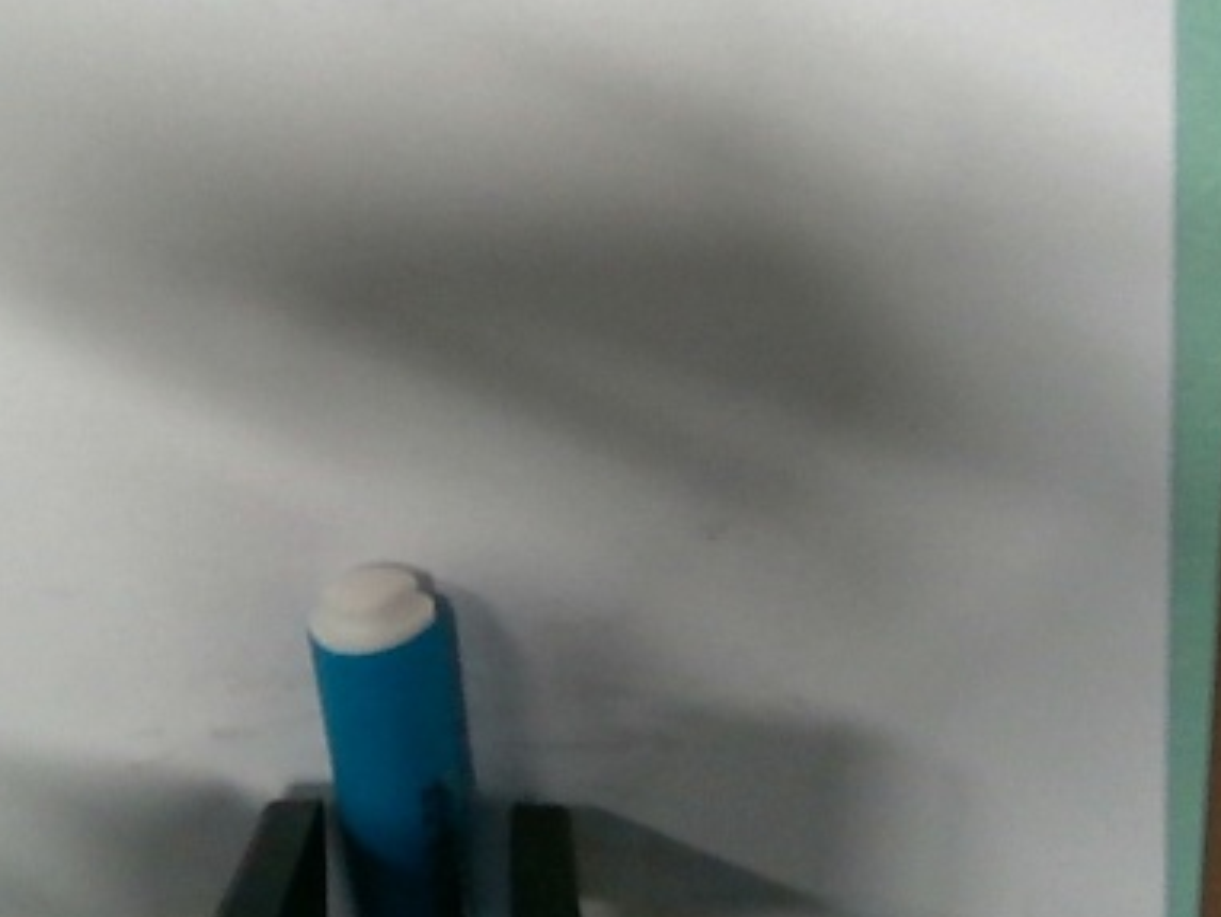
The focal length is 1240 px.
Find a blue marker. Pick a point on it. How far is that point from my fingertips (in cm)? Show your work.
Where the fingertips would meet: pixel (425, 883), depth ~ 16.4 cm
Blue marker: pixel (381, 634), depth ~ 14.3 cm
Forward = object depth - fingertip depth = 14.3 - 16.4 = -2.1 cm
Right of the fingertips ~ -0.4 cm
Down from the fingertips ~ -3.7 cm
Distance = sqrt(forward**2 + right**2 + down**2) = sqrt((-2.1)**2 + (-0.4)**2 + (-3.7)**2) = 4.3 cm
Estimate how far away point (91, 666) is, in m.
0.162
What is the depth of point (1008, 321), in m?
0.140
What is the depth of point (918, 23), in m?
0.132
